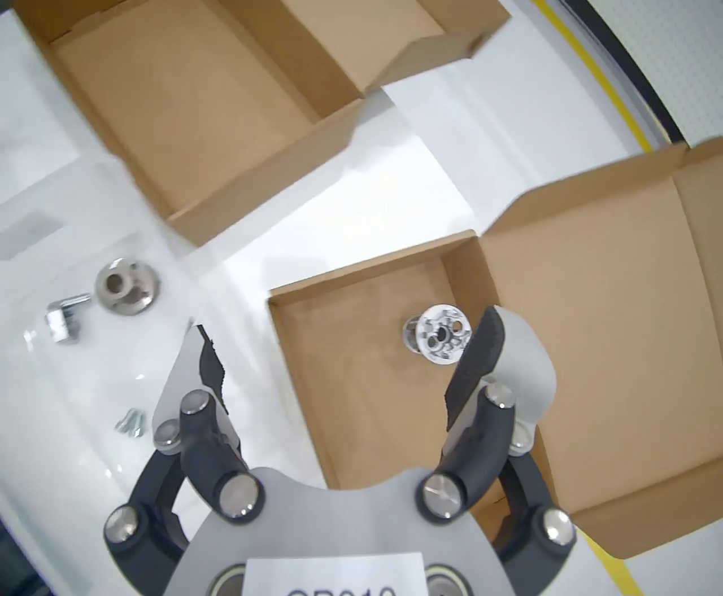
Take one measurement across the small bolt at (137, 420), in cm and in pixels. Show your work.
Real size ≈ 2.7 cm
Endpoints: (125, 434), (145, 413)
Apparent size = √((145 − 125)² + (434 − 413)²) = 29 px
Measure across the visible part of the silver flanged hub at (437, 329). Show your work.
Real size ≈ 5.7 cm
Endpoints: (423, 356), (451, 305)
Apparent size = √((451 − 423)² + (356 − 305)²) = 58 px
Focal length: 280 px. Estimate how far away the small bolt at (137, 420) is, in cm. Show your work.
Distance from the camera = focal length × real size / apparent size = 280 × 2.7 / 29 = 26.1 cm
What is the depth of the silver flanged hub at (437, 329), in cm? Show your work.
Distance from the camera = focal length × real size / apparent size = 280 × 5.7 / 58 = 27.5 cm
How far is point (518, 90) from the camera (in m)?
1.009
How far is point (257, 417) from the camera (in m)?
0.280
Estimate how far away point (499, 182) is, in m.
0.953
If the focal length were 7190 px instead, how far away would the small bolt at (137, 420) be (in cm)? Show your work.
Distance from the camera = focal length × real size / apparent size = 7190 × 2.7 / 29 = 669.4 cm
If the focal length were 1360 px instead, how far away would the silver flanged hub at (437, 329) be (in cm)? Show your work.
Distance from the camera = focal length × real size / apparent size = 1360 × 5.7 / 58 = 133.7 cm
